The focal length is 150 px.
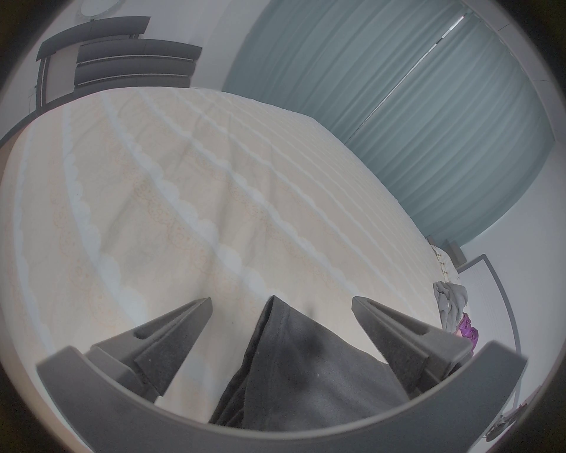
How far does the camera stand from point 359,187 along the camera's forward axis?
46.4 centimetres

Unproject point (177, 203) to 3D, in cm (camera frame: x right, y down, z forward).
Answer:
(-9.2, -2.0, 11.8)

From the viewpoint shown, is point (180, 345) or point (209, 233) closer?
point (180, 345)

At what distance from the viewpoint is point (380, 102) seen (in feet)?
3.022

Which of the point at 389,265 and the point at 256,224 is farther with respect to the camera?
the point at 389,265

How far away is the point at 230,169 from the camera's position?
0.585 feet

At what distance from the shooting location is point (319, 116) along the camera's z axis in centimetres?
122.1

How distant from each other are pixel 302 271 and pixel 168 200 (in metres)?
0.143

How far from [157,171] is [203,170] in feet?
0.163

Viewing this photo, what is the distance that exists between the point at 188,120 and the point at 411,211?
1.765 metres

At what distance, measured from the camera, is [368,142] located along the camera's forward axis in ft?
3.762

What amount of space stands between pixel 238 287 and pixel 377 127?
1555mm

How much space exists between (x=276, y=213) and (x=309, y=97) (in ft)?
5.143

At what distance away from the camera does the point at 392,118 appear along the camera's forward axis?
941 mm

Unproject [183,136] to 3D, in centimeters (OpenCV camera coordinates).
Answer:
(-13.5, -12.3, 16.8)

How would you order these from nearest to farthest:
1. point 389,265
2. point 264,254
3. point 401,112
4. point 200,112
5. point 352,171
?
1. point 264,254
2. point 200,112
3. point 389,265
4. point 352,171
5. point 401,112

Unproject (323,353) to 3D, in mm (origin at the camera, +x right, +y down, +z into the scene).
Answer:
(33, 102, 98)

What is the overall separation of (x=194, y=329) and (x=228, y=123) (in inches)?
12.68

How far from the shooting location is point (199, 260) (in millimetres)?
105

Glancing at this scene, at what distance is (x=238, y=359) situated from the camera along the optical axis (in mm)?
80

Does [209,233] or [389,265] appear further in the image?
[389,265]

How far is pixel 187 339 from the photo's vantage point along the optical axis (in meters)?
0.060

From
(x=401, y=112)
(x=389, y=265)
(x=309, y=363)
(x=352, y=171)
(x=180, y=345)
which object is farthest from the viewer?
(x=401, y=112)
